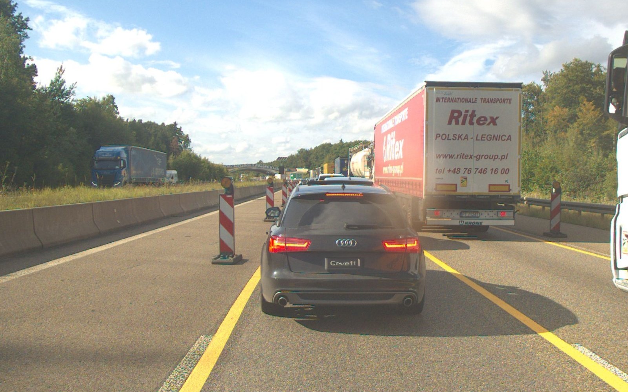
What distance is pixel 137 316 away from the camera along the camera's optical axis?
722 centimetres

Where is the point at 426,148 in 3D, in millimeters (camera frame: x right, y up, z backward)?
(2835, 1132, -15798)

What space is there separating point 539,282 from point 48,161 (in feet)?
205

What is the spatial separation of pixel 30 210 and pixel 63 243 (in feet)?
4.54

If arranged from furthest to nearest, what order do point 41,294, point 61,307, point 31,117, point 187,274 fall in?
1. point 31,117
2. point 187,274
3. point 41,294
4. point 61,307

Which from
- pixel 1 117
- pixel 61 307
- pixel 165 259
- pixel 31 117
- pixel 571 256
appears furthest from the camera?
pixel 31 117

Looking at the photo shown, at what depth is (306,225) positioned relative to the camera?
6.53 metres

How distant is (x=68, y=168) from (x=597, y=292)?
70.5 m

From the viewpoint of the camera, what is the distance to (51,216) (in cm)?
1451

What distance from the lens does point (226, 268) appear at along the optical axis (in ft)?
36.4

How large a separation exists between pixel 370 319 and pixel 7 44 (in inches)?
2270

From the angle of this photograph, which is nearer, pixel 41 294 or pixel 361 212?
pixel 361 212

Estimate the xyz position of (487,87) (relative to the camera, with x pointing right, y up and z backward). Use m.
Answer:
(4.49, 2.68, -16.23)

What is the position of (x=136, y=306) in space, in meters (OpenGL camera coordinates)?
(-2.12, -1.26, -7.69)

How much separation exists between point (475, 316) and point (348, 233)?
1.92 metres

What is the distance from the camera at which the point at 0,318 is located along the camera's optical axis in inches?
279

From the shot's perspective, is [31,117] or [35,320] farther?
[31,117]

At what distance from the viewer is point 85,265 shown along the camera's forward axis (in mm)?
11235

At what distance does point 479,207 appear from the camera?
18207 mm

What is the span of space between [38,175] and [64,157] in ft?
9.87

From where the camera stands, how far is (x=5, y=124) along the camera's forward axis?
2134 inches

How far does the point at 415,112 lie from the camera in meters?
16.2

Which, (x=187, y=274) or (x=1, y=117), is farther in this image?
(x=1, y=117)
